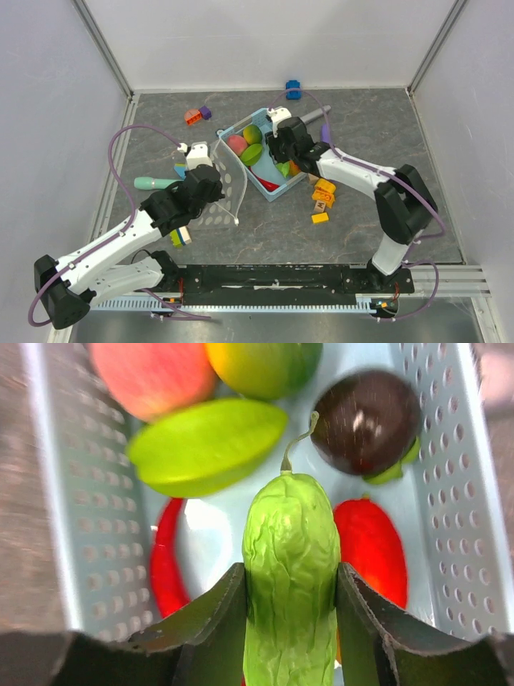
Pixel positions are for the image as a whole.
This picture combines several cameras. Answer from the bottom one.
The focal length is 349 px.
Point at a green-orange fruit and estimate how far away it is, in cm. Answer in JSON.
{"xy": [264, 360], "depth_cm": 18.0}
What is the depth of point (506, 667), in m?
0.033
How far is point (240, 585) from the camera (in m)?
0.116
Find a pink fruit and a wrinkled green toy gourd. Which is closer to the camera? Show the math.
Pink fruit: pixel (150, 368), depth ≈ 18.6 cm
Wrinkled green toy gourd: pixel (290, 529), depth ≈ 12.4 cm
Compare the depths: 12.4 < 18.6
Answer: wrinkled green toy gourd
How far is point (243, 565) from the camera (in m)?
0.136
